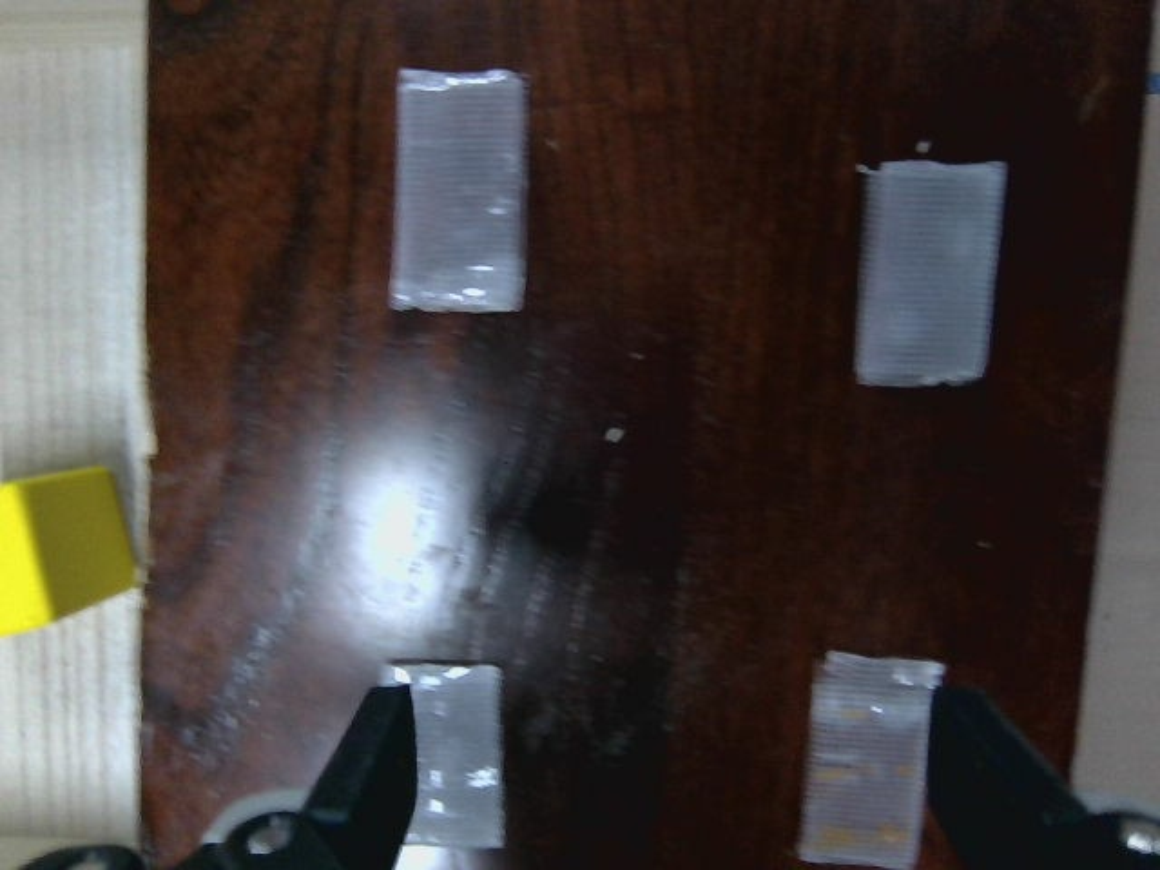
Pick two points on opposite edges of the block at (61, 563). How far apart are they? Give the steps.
Physical span ≈ 4.6 cm
Endpoints: (45, 475), (70, 612)
Apparent span = √((70 − 45)² + (612 − 475)²) = 139 px
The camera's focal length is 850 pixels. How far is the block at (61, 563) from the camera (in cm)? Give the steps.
Distance from the camera = focal length × physical span ÷ apparent span = 850 × 4.6 ÷ 139 = 28.1 cm
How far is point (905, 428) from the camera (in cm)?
21.9
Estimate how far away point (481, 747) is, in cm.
22.5
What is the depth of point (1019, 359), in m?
0.217
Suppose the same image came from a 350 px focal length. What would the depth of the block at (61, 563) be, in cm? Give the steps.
Distance from the camera = focal length × physical span ÷ apparent span = 350 × 4.6 ÷ 139 = 11.6 cm
